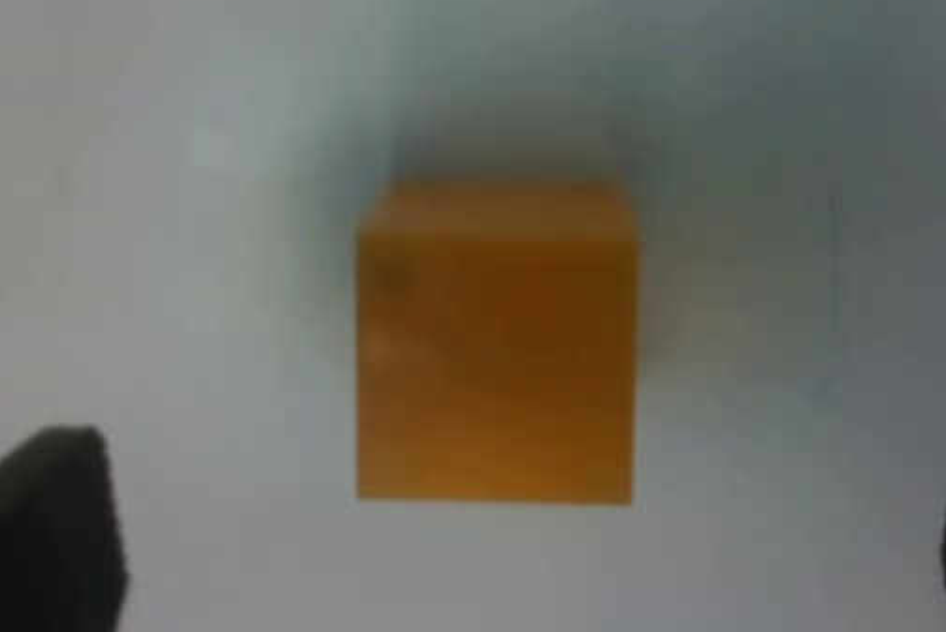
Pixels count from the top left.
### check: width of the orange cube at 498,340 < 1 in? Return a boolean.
False

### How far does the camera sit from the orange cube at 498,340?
6.2 in.

